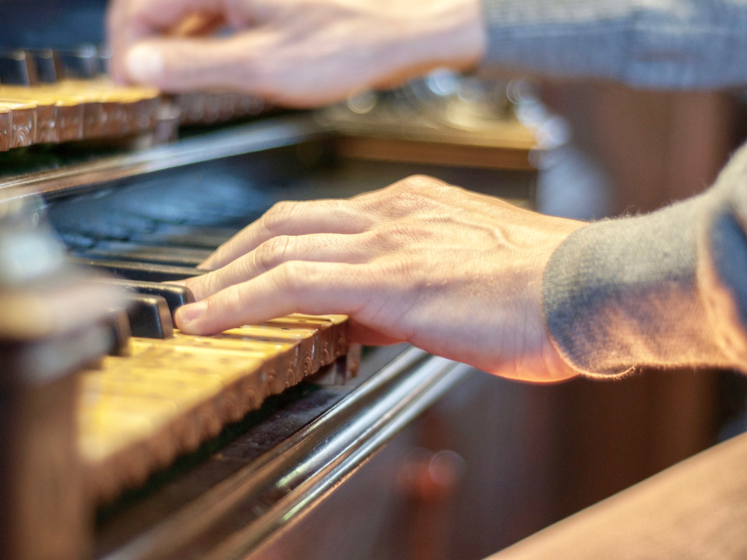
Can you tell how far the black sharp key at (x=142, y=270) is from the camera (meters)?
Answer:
around 0.672 meters
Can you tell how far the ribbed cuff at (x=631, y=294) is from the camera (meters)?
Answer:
around 0.628 meters
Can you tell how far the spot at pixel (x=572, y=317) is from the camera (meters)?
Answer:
around 0.639 meters
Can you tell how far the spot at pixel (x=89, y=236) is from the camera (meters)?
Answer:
around 0.748 meters
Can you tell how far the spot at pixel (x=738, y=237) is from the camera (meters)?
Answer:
around 0.590 meters
